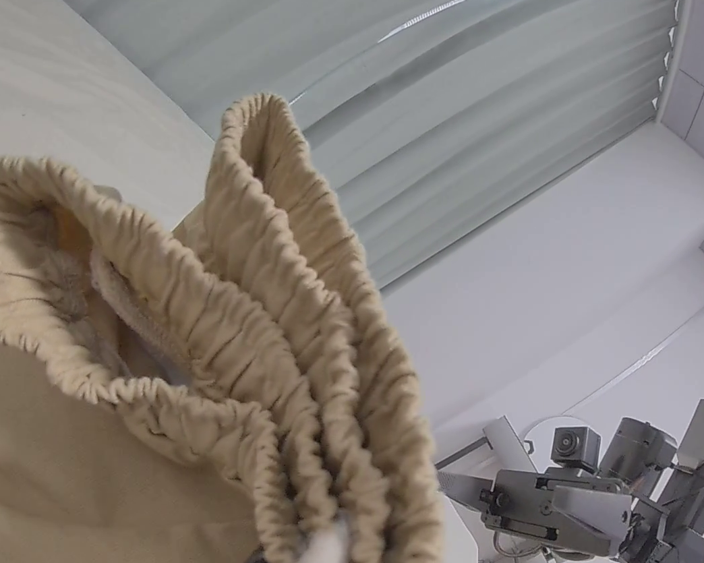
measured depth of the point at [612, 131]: 194 cm
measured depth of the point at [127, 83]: 65 cm
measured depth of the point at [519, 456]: 182 cm
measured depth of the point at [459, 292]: 215 cm
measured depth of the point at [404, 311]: 220 cm
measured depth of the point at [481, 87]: 137 cm
